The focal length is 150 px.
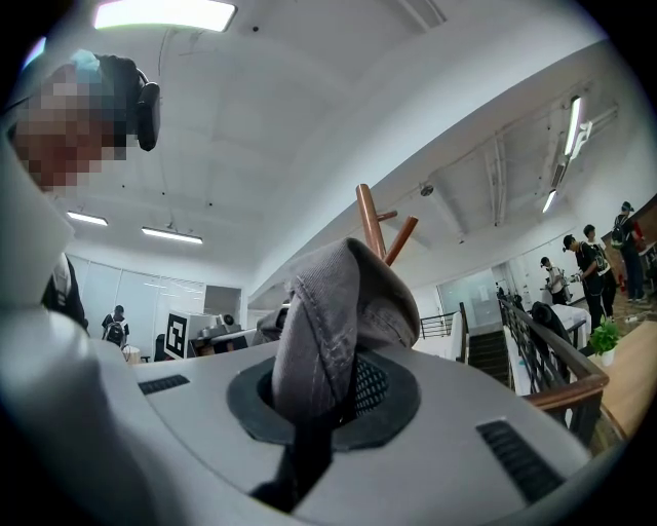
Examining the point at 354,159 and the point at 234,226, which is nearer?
the point at 354,159

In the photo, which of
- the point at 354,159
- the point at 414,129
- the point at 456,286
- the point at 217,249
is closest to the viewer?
the point at 414,129

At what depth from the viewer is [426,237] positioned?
4.041 m

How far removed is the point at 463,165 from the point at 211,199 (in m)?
4.223

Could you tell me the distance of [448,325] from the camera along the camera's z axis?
3.886 metres

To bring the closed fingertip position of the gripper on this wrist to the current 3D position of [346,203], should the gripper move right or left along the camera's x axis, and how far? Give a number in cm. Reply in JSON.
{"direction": "right", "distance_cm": 10.1}

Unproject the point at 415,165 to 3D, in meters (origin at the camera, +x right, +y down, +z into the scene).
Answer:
(0.381, -0.426, 0.582)

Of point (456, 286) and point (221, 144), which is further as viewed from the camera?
point (456, 286)

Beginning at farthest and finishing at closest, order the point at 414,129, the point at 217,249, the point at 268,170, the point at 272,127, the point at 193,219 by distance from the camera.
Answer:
the point at 217,249, the point at 193,219, the point at 268,170, the point at 272,127, the point at 414,129

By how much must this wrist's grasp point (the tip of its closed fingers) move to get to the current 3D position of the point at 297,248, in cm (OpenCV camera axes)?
(-27.7, -16.4, 120.9)

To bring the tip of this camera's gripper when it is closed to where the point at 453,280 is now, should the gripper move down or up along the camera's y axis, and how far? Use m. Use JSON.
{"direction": "down", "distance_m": 0.604}

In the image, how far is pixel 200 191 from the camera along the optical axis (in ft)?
6.451

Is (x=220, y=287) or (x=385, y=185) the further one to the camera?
(x=220, y=287)

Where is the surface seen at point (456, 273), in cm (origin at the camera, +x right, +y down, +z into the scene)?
(397.2, 40.4, 410.3)

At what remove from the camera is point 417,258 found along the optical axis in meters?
5.054

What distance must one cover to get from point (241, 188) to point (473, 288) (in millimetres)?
6355

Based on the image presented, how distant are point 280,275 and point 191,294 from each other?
90.02 inches

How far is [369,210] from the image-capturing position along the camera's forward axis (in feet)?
0.755

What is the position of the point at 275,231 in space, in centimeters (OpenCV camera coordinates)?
(-75.6, -40.7, 206.7)

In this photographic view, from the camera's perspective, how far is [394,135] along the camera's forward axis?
63.6 cm

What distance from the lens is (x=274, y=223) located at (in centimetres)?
222.6

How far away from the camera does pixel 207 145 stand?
1.371 m

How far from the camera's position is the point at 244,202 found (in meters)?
2.409

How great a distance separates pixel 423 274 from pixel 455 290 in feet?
3.889

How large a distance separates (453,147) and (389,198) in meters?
0.404

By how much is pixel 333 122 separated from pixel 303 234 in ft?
3.960

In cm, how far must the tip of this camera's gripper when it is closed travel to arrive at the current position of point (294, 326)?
4.7
